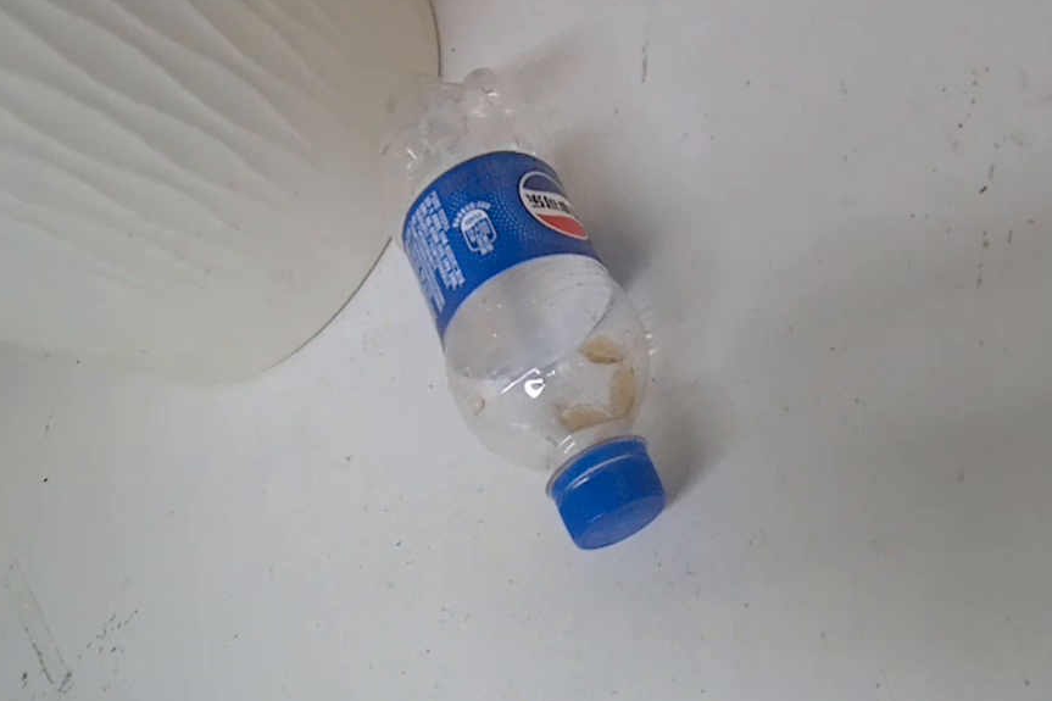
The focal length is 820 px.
Going straight from the blue label at (495, 218) to the blue cap at (608, 483) covers 82 mm.
Measured across, the blue cap comes to 29 mm.
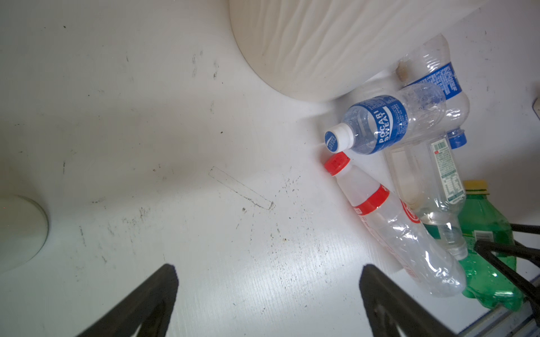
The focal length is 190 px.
Going straight from the green bottle at (484, 225) to the blue-capped bottle at (385, 120) covers 211 mm.
Measured across, the blue-capped bottle at (385, 120) comes to 57 mm.
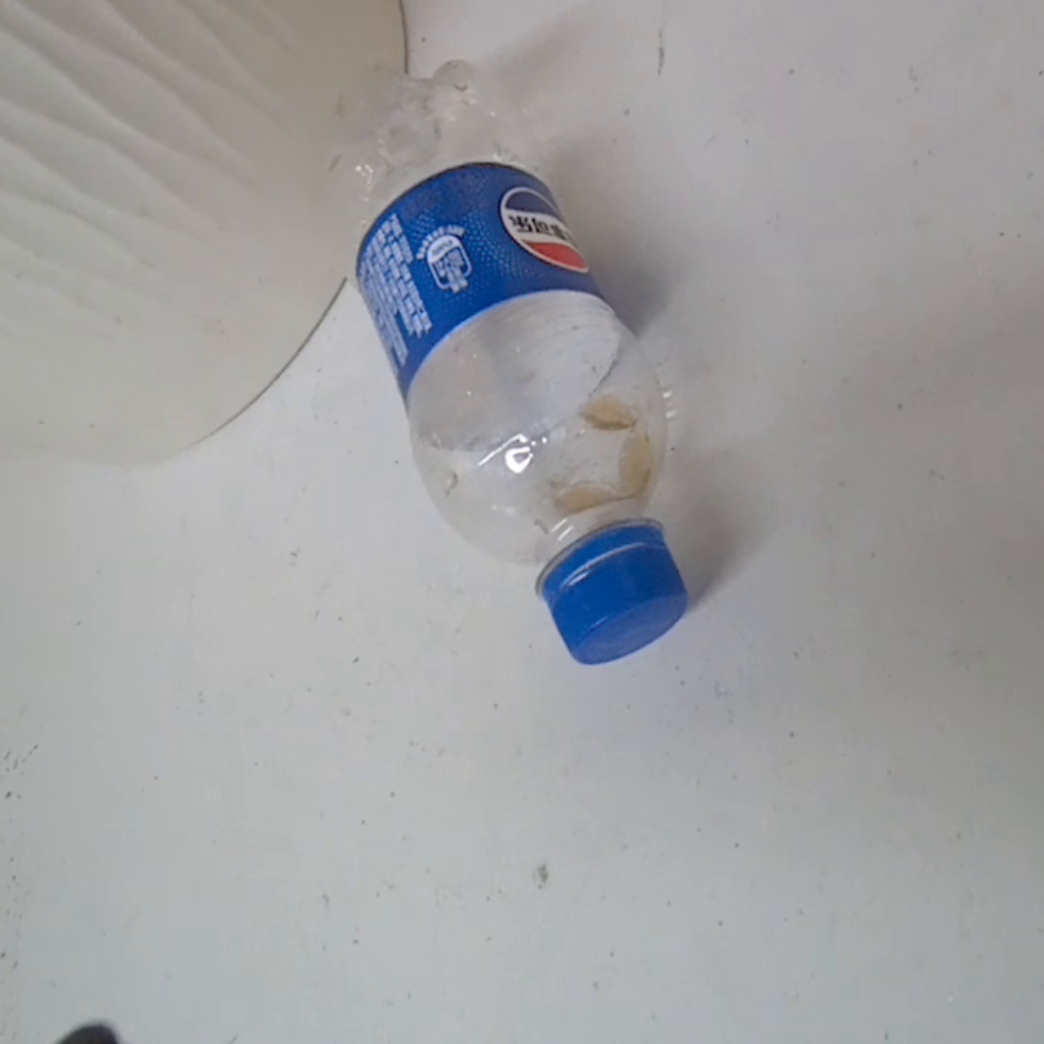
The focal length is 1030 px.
Going straight from the blue cap at (608, 588) to the blue label at (465, 242) covers 84 mm.
